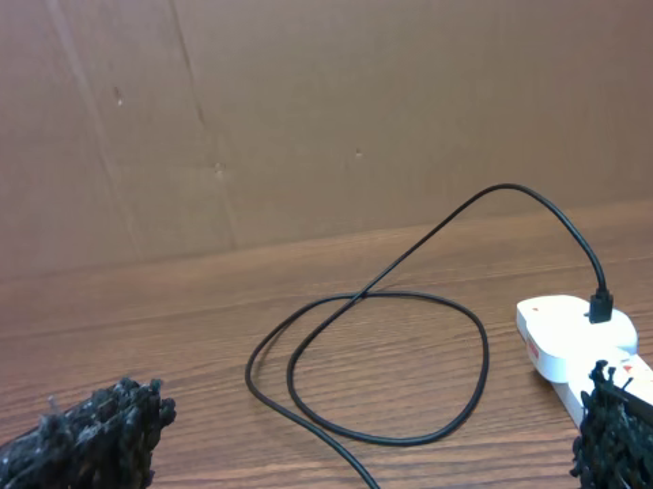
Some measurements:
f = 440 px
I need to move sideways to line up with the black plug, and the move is 6 in to the right.
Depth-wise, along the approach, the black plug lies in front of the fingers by 7 in.
